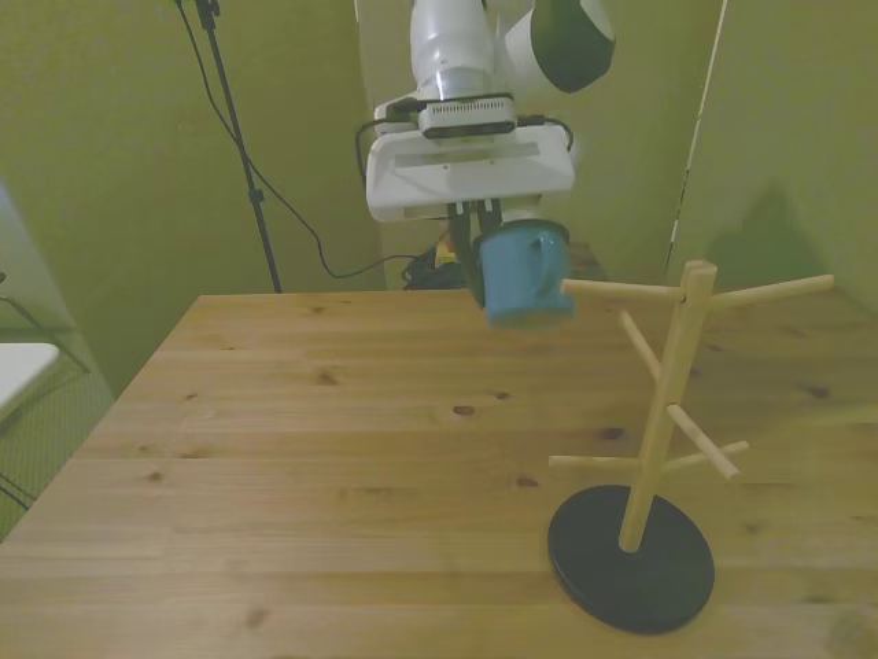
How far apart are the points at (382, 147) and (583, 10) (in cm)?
23.3
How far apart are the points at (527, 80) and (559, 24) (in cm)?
6.0
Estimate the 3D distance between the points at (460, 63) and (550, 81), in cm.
10.2
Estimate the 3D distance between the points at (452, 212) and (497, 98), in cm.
12.4
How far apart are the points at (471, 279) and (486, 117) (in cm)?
16.4
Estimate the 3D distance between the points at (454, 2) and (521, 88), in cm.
10.6
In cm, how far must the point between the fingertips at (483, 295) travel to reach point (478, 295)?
0.5
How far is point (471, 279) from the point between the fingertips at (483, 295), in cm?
2.0
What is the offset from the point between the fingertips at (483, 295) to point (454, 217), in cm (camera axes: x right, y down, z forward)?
-2.6, -7.3, 1.2
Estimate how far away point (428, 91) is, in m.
0.51
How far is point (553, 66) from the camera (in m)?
0.54
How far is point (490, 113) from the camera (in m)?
0.51
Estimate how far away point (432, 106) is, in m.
0.50
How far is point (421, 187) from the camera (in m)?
0.50
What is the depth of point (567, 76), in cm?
54.3
